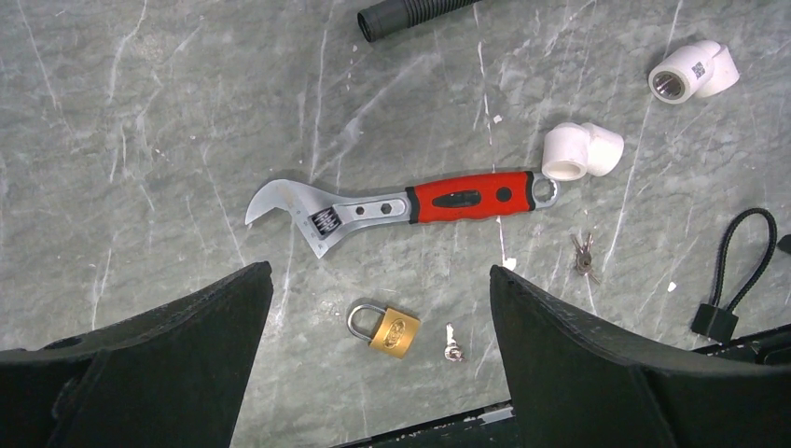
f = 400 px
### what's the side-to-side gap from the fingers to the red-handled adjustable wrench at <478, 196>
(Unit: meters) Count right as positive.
0.072

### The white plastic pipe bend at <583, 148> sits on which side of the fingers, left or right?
right

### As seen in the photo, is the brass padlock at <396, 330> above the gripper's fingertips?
no

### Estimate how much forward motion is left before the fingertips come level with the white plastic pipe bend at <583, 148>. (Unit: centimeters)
16.4

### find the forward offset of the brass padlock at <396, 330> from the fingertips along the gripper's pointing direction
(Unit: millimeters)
62

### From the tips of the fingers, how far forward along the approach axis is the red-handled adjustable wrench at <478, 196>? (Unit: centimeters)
14.3

